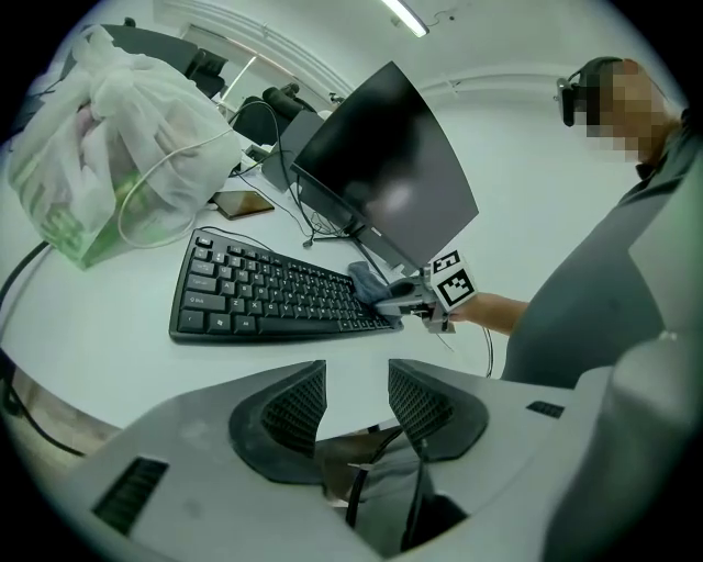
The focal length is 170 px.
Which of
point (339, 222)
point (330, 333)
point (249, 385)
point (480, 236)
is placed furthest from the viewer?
point (480, 236)

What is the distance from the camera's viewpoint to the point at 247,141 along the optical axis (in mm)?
651

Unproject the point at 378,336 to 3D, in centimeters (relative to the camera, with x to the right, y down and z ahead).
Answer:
(5.3, 11.6, 32.3)

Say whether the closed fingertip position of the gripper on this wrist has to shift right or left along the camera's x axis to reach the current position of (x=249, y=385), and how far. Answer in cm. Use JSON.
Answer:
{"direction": "left", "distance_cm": 5.9}

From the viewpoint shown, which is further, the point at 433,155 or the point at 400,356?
the point at 433,155

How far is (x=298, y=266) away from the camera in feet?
0.84

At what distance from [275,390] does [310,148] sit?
0.43 m

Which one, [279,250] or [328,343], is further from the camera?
[279,250]

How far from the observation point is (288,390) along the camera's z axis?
0.07 meters

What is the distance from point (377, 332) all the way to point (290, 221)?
0.34 meters

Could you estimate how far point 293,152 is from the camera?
38.2 centimetres

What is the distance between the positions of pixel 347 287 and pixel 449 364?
50.0 cm

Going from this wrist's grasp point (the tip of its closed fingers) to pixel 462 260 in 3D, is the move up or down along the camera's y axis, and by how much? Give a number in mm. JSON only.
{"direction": "up", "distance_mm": 84}

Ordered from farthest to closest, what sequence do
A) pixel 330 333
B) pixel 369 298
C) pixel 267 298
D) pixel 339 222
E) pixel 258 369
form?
pixel 339 222 → pixel 369 298 → pixel 330 333 → pixel 267 298 → pixel 258 369

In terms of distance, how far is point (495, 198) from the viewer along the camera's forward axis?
0.80 meters

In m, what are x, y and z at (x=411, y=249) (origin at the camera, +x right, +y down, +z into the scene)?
(0.222, -0.112, 0.597)

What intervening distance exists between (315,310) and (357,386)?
0.399 feet

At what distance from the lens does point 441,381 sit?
0.07 metres

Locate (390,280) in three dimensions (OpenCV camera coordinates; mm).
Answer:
(154, 4, 655)

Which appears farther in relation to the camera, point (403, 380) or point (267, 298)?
point (267, 298)

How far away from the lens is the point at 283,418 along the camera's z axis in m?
0.06

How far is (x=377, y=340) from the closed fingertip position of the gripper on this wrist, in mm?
215

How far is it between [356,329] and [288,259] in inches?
6.16

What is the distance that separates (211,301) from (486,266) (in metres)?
1.22

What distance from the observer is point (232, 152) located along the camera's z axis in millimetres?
179

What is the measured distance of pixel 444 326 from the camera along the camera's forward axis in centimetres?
30.5

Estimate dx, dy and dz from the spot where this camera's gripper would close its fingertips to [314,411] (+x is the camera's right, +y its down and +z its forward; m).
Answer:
(-0.033, 0.037, -0.016)
